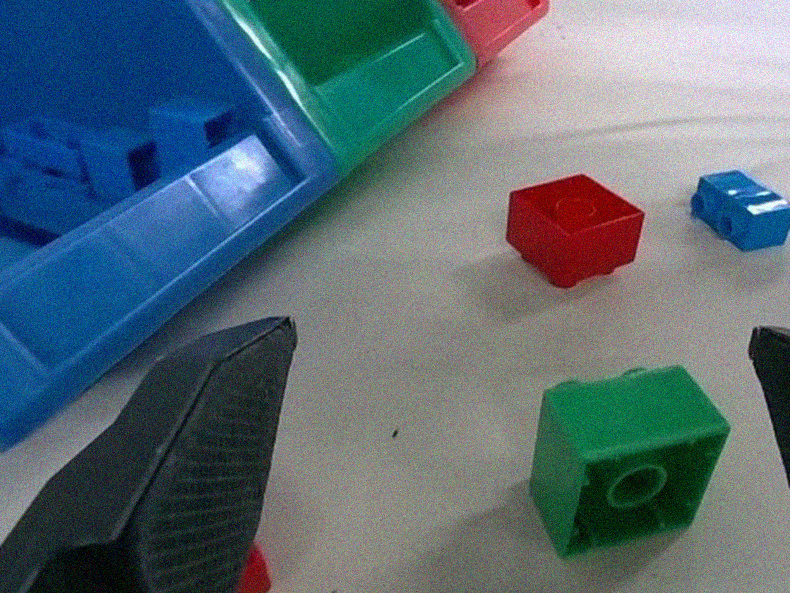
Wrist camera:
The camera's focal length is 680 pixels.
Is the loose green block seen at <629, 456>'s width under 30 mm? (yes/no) No
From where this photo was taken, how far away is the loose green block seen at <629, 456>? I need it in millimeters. 133 mm
